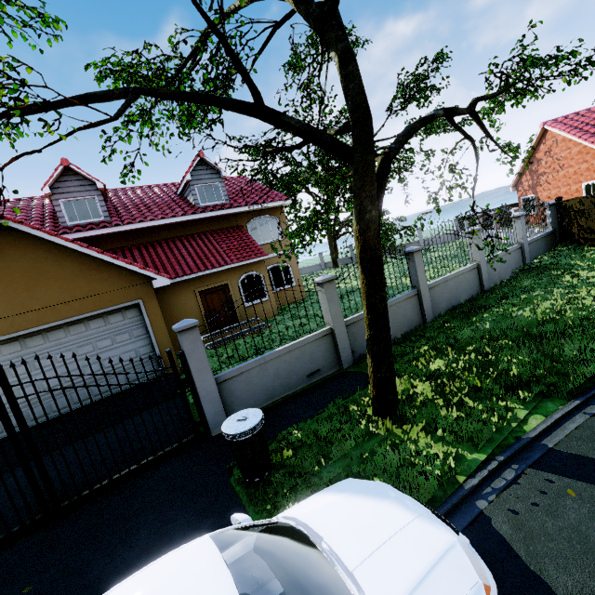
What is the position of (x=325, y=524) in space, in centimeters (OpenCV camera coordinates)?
(26, 211, 276)

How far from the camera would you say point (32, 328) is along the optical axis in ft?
26.5

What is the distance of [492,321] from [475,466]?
541 centimetres

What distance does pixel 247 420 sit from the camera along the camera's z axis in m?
4.60

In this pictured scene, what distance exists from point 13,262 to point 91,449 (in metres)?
5.34

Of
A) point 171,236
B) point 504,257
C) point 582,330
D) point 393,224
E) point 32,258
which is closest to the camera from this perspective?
point 582,330

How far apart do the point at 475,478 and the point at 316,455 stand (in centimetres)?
231

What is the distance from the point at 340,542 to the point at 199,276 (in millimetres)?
12994

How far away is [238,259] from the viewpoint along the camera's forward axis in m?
14.9

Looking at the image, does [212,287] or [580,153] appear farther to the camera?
[580,153]

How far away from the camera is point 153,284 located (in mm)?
9344

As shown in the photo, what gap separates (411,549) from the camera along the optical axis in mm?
2432

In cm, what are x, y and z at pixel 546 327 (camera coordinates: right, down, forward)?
(612, 74, 732)

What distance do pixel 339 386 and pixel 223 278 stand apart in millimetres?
9401

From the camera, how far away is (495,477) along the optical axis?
12.7 ft

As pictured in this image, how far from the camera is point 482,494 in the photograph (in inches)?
146

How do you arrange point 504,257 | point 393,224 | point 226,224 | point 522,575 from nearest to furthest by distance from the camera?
point 522,575
point 504,257
point 226,224
point 393,224

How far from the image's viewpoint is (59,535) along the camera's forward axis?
4609 millimetres

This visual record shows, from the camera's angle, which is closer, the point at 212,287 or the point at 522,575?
the point at 522,575

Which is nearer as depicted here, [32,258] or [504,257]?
[32,258]

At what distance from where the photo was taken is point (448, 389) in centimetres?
577

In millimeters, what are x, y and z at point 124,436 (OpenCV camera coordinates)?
(-4139, 3318, 7102)

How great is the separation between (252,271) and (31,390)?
31.6ft
